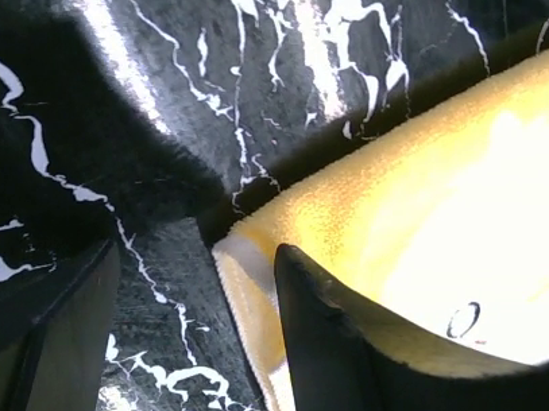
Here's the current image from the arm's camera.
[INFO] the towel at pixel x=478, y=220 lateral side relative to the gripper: right
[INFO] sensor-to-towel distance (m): 0.201
